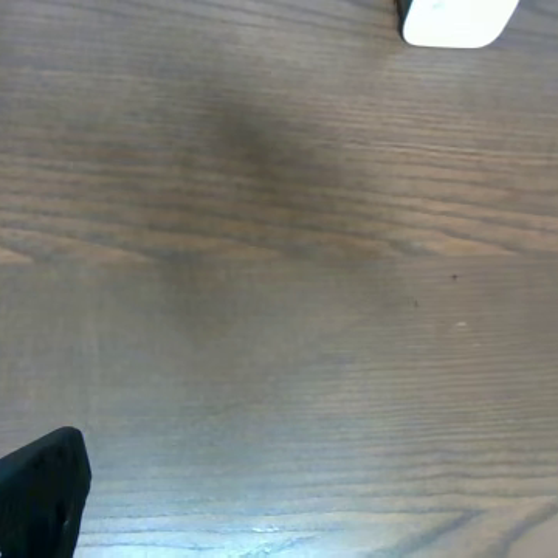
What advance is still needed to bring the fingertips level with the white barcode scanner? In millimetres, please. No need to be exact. Estimated 395 millimeters.
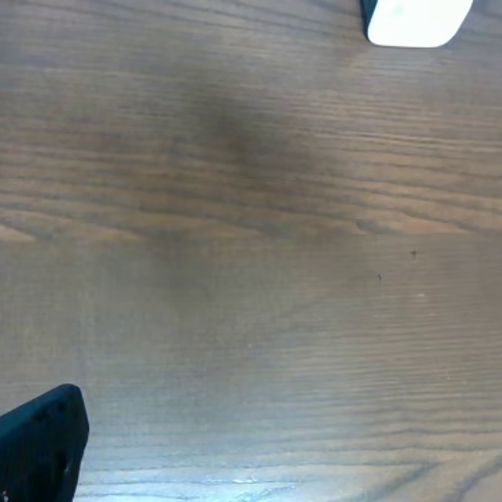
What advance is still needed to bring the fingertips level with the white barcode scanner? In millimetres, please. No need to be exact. Estimated 382 millimeters.
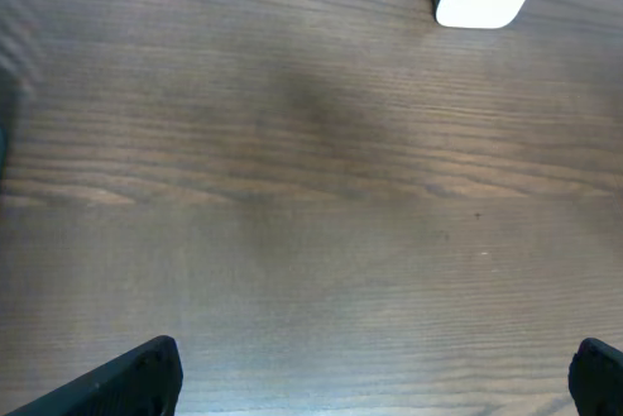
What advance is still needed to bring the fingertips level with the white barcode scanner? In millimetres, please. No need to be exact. Estimated 389 millimeters.
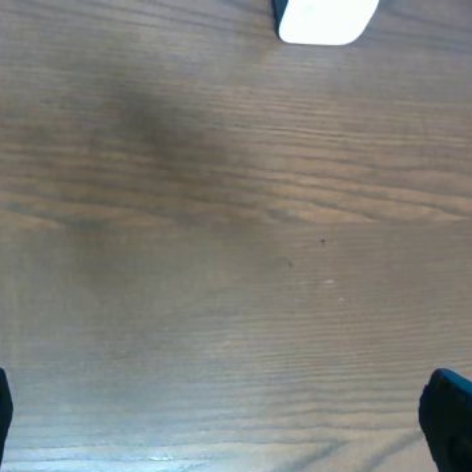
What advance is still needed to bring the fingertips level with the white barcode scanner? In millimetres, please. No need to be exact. Estimated 383 millimeters.
